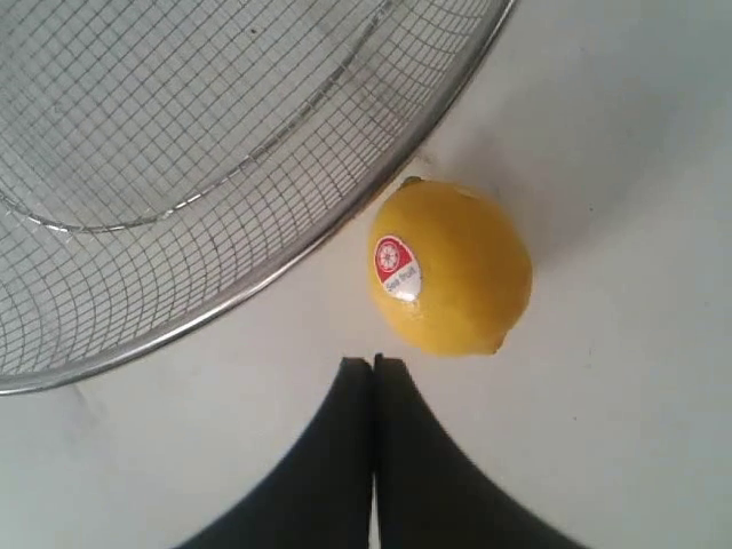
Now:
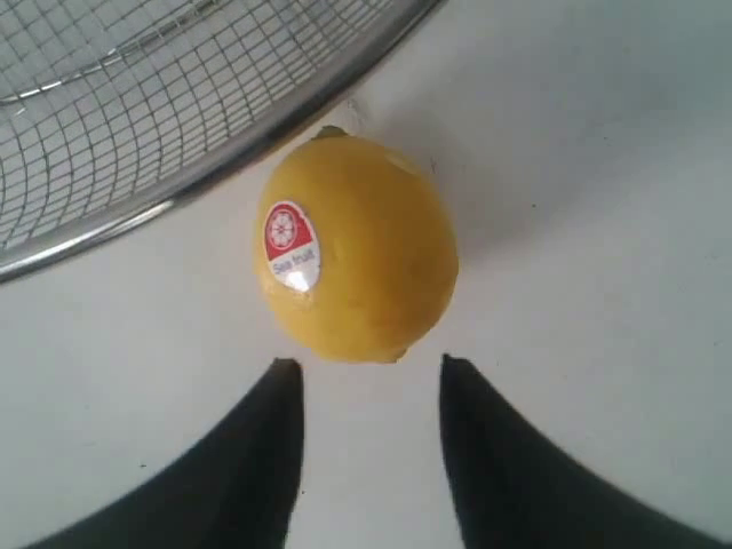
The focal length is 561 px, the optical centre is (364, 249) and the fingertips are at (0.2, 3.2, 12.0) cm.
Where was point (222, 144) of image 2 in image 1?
[338, 201]
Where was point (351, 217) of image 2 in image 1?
[438, 237]
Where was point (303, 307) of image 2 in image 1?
[412, 312]
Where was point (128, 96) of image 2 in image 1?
[262, 186]
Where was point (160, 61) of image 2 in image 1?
[280, 156]
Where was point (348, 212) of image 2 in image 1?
[435, 234]
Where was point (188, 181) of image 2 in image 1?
[324, 225]
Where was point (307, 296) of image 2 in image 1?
[414, 304]
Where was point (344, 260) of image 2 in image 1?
[438, 270]
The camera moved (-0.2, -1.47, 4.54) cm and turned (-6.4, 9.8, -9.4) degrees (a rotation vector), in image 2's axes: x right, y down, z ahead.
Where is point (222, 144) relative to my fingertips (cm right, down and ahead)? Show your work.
Same point in image 1: (338, 201)
Lens distortion: small
With the camera's turn undone = (338, 201) rotated by (6.4, -9.8, 9.4) degrees = (253, 124)
Parallax in x = 253 - 222 = 31 px
Pixels from centre = 253 - 364 = -111 px
Depth = (focal length × move right - pixels from centre × move ahead) / parallax = (561 × (-0.2) - (-111) × 4.54) / 31 = (-112.2 - (-503.94)) / 31 = 391.74 / 31 = 12.6 cm
Right of the camera = (x - centre x) × depth / focal length = (222 - 364) × 12.6 / 561 = -3.2 cm
Down from the camera = (y - centre y) × depth / focal length = (144 - 249) × 12.6 / 561 = -2.4 cm
Offset = (right, down, depth) - fingertips = (-3.2, -2.4, 12.6) - (0.2, 3.2, 12.0) = (-3.4, -5.6, 0.6) cm
If I closed now, would that point be between the fingertips? no
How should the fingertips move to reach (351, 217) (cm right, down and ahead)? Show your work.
Same point in image 1: (438, 237)
Lens distortion: small
With the camera's turn undone = (438, 237) rotated by (6.4, -9.8, 9.4) degrees = (348, 179)
Parallax in y = 179 - 217 = -38 px
Pixels from centre = 179 - 249 = -70 px
Depth = (focal length × move down - pixels from centre × move ahead) / parallax = (561 × (-1.47) - (-70) × 4.54) / (-38) = (-824.67 - (-317.8)) / (-38) = -506.87 / (-38) = 13.3 cm
Right of the camera = (x - centre x) × depth / focal length = (351 - 364) × 13.3 / 561 = -0.3 cm
Down from the camera = (y - centre y) × depth / focal length = (217 - 249) × 13.3 / 561 = -0.8 cm
Offset = (right, down, depth) - fingertips = (-0.3, -0.8, 13.3) - (0.2, 3.2, 12.0) = (-0.5, -4.0, 1.3) cm
If I closed now, would that point be between the fingertips? no
